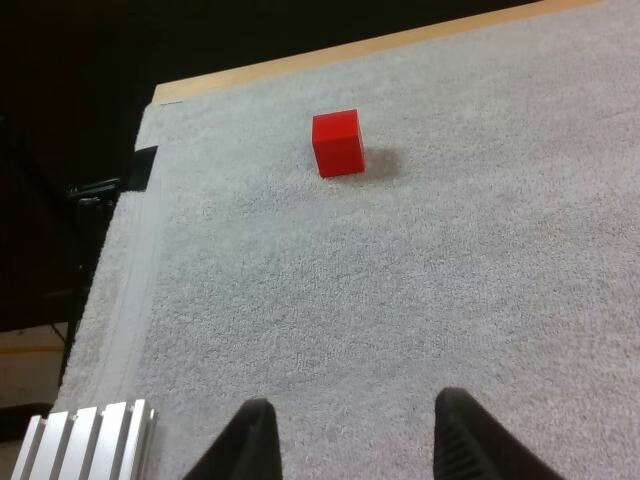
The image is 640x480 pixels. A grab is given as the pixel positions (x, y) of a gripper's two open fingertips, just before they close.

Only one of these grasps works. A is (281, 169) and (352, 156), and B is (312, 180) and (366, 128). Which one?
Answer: B

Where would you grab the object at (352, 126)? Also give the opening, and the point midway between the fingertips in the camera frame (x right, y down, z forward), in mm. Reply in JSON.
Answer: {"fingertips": [[307, 158], [375, 147]], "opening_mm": 60, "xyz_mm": [8, -85, 529]}

